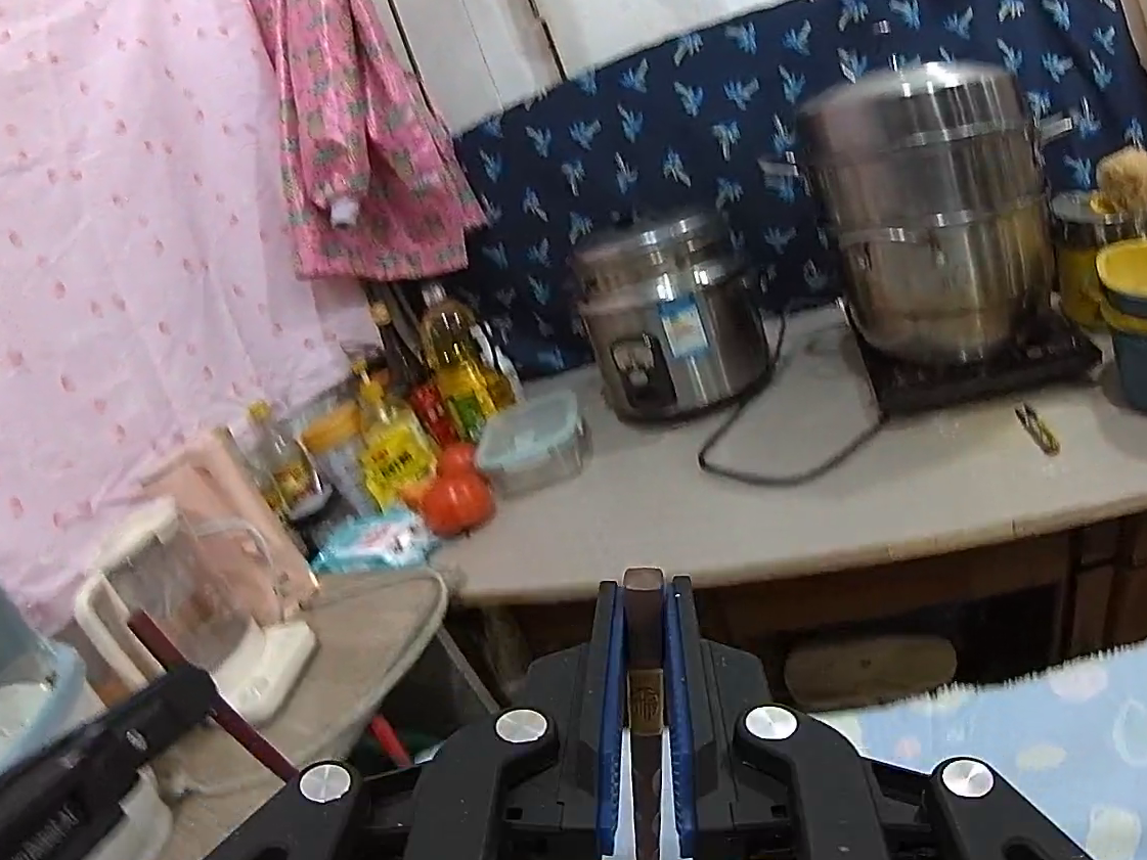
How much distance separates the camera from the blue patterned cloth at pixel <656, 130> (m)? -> Approximately 0.935 meters.
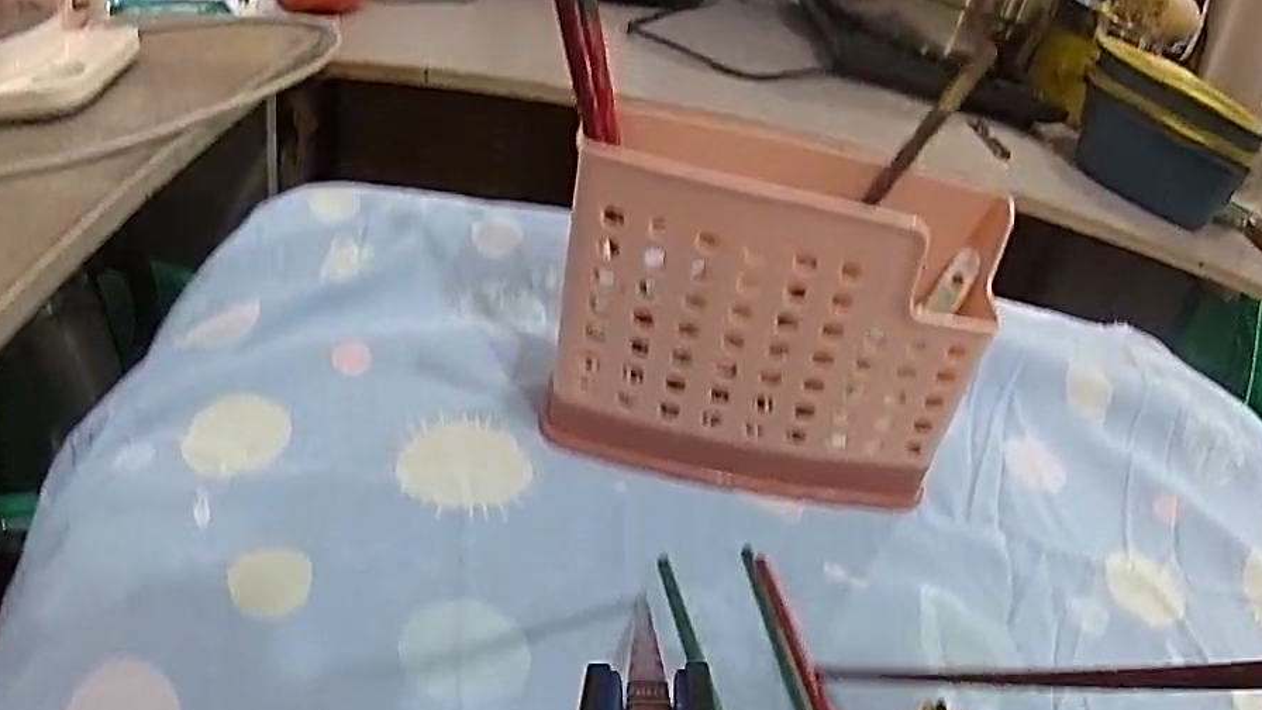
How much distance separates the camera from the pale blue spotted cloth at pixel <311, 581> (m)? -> Approximately 0.317 meters.
